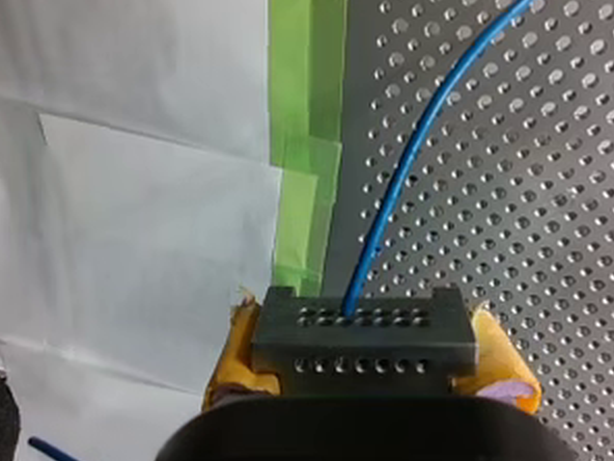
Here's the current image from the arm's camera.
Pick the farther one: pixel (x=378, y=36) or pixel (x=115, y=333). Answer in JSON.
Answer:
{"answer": "pixel (x=115, y=333)"}
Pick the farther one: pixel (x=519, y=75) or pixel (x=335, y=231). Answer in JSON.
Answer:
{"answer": "pixel (x=335, y=231)"}
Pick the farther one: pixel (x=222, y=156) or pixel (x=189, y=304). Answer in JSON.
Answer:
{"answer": "pixel (x=189, y=304)"}
